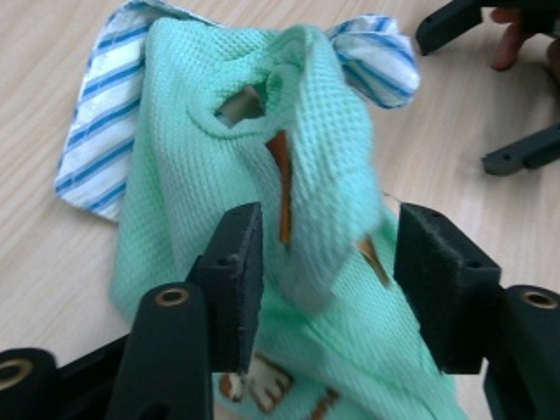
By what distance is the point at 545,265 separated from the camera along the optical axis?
190 millimetres

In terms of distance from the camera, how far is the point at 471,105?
0.23 meters

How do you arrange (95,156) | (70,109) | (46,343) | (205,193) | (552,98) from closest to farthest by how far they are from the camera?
(205,193) < (46,343) < (95,156) < (70,109) < (552,98)

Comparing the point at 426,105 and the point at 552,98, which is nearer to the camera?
the point at 426,105

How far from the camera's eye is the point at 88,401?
0.06 metres

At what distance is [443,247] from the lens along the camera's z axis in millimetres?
78

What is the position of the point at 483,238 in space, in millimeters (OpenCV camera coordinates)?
(105, 15, 191)

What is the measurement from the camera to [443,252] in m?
0.08

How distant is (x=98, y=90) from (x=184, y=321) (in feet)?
0.45

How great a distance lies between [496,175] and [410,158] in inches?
2.05

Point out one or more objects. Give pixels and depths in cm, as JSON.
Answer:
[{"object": "blue-striped white cloth", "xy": [102, 132], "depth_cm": 16.3}]

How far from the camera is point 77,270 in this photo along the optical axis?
15.3 cm

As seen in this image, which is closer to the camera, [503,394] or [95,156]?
[503,394]

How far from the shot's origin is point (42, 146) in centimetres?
17.5

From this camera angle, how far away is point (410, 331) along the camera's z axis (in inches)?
5.85

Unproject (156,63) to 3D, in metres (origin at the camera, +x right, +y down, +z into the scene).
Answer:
(-0.045, -0.053, 0.141)

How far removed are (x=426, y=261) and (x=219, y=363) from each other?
1.95 inches

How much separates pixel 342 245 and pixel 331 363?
53 mm
